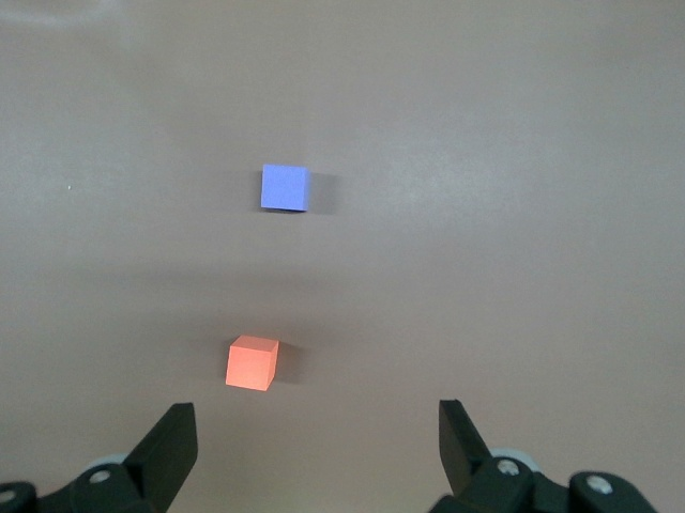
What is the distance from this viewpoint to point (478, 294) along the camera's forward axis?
2.104 ft

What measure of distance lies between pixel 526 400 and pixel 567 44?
0.543m

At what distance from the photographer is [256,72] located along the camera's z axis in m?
0.618

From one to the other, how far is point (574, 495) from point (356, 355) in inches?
22.60

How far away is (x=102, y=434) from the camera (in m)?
0.694

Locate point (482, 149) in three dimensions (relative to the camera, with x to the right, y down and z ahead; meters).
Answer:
(0.205, -0.163, 0.617)

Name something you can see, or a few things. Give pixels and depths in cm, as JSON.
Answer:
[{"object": "purple block", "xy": [286, 188], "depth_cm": 57.9}, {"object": "orange block", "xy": [253, 363], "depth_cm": 60.7}]

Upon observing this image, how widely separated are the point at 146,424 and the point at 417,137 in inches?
25.31

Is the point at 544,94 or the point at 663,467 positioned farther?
the point at 663,467

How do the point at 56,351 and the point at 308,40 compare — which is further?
the point at 56,351

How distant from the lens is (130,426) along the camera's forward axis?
0.690 meters

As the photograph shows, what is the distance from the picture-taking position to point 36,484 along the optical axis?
0.708 m

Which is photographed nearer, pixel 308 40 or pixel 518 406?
pixel 308 40

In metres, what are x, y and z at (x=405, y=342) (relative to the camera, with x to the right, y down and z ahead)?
(0.095, 0.133, 0.654)

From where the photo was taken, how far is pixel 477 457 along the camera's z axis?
0.114 meters

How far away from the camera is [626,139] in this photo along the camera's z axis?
0.607 meters

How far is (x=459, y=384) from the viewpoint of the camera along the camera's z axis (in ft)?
2.160

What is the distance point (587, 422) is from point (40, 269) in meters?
0.916
